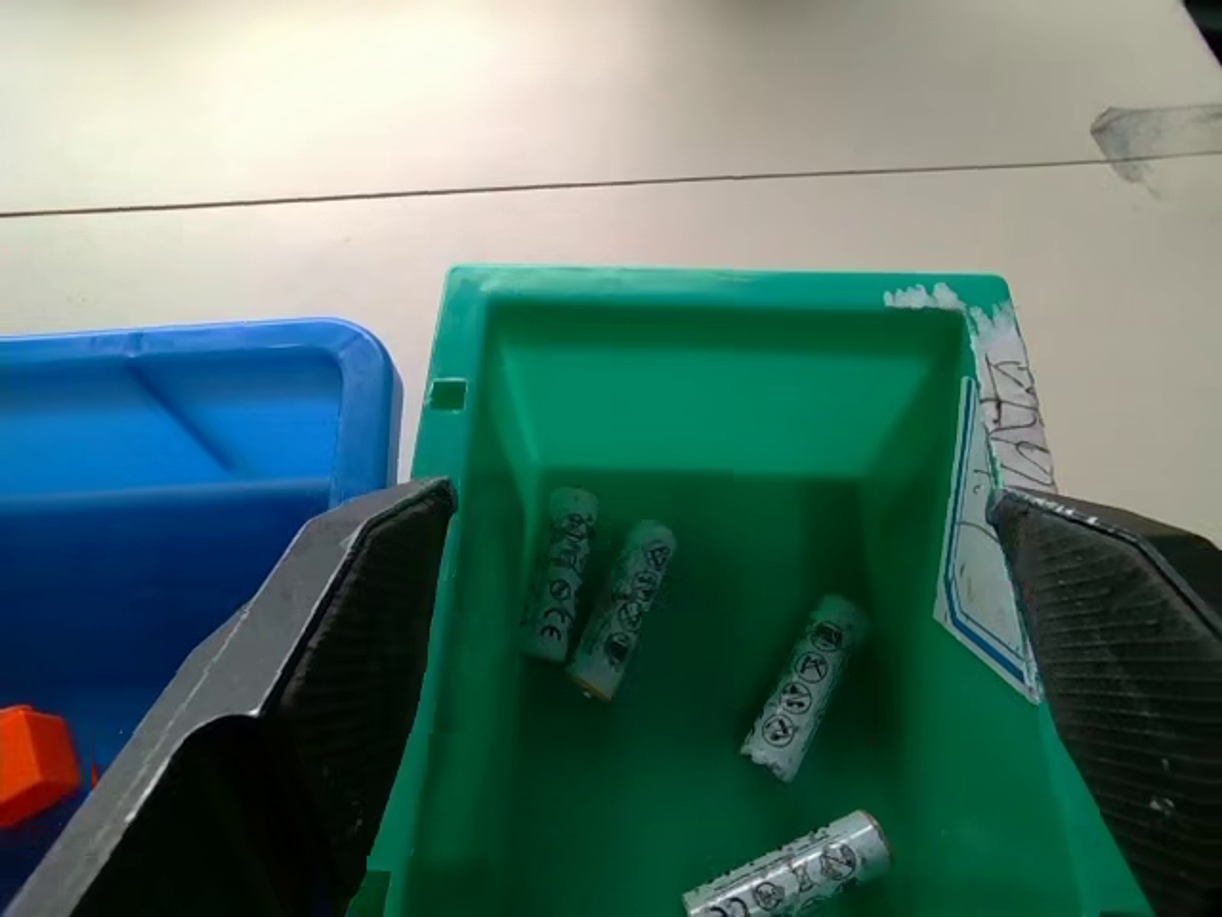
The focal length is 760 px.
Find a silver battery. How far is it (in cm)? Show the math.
Position in the image: (778, 740)
Edge pixels: (766, 766), (848, 602)
Size in the image = sqrt((848 - 766)^2 + (766 - 602)^2) = 183 px
Real size ≈ 4.6 cm
Depth = focal length * real size / size in the image = 760 * 4.6 / 183 = 19.1 cm
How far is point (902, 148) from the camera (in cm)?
29.1
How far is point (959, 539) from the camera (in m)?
0.156
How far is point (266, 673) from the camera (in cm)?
5.8
